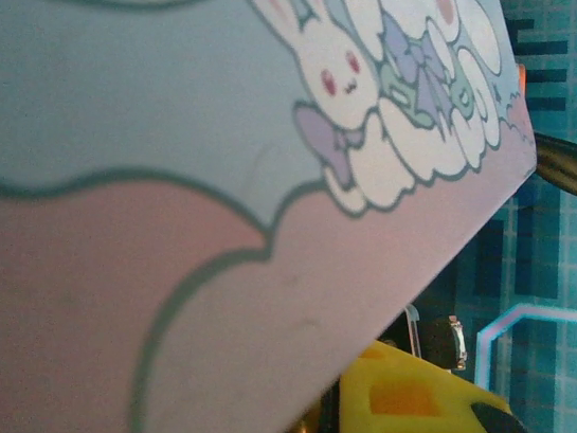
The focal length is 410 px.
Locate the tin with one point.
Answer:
(173, 163)

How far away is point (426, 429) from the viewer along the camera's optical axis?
2.23 inches

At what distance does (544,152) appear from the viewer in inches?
16.84

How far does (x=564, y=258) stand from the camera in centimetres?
53.7

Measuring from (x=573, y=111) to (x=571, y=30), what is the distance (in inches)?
4.84

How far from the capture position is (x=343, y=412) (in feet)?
0.202

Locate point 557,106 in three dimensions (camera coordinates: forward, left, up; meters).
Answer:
(0.564, -0.380, 0.156)

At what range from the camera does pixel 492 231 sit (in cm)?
56.9

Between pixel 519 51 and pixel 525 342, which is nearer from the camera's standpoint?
pixel 525 342

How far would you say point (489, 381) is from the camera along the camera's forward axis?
1.795 ft

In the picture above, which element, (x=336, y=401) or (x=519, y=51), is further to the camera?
(x=519, y=51)

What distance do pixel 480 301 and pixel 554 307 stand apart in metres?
0.091

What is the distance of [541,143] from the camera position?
0.430 metres

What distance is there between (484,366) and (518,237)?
18.1 cm

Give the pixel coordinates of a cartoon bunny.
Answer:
[330,62]

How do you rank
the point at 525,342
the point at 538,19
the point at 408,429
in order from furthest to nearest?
1. the point at 538,19
2. the point at 525,342
3. the point at 408,429

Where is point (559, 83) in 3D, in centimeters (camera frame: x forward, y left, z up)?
(56.6, -38.6, 19.0)

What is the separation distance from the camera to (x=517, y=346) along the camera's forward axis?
1.778 ft

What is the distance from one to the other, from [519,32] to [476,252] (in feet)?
1.098
